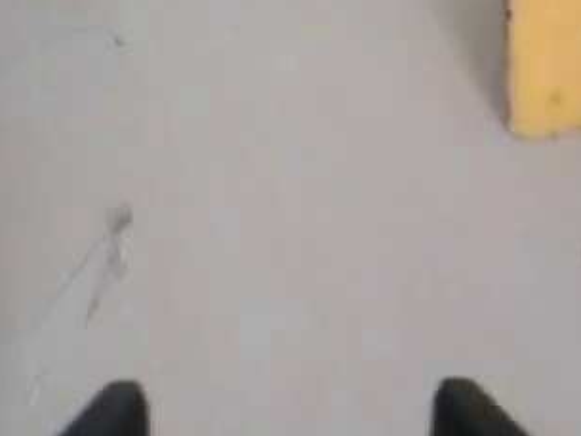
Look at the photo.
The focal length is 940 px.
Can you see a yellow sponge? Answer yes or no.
yes

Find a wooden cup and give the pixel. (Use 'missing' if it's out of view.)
missing

